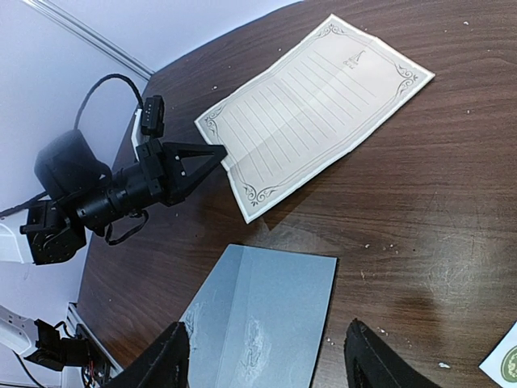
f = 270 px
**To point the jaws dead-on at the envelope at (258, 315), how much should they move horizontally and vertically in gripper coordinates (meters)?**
left by 0.006 m and down by 0.132 m

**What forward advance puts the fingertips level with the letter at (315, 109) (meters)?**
0.261 m

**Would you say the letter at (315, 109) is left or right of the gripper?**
right

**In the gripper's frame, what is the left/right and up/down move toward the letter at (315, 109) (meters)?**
right by 0.060 m and up by 0.052 m

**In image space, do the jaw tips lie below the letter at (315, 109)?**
yes

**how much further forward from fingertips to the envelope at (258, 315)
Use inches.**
4.9 in

